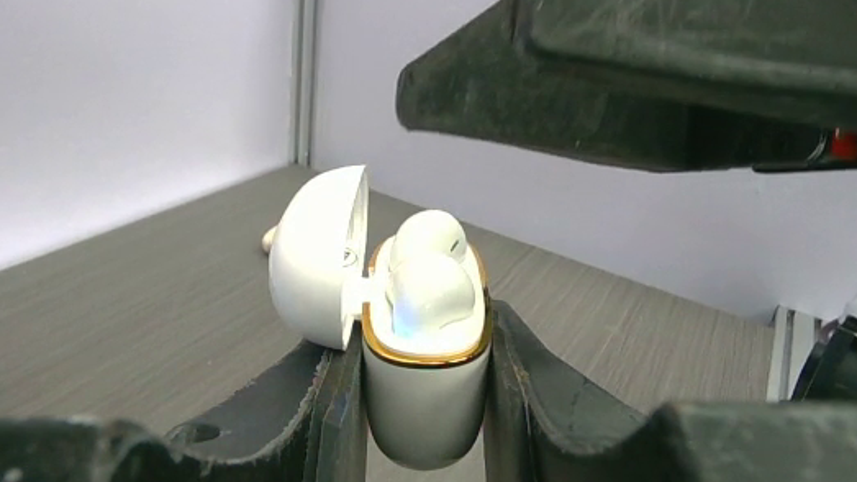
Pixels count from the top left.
Input: Edge to edge, how wide is the white earbud at pixel column 430, row 289? Tell me briefly.
Output: Something like 0.015 m.
Input: how far away is the charging case at pixel column 423, row 379 from the white earbud at pixel column 430, row 289
Tell me briefly.
Output: Straight line: 0.015 m.
Input: Give the depth of the white earbud at pixel column 430, row 289 relative to the camera. Tell me briefly.
Output: Approximately 0.110 m.
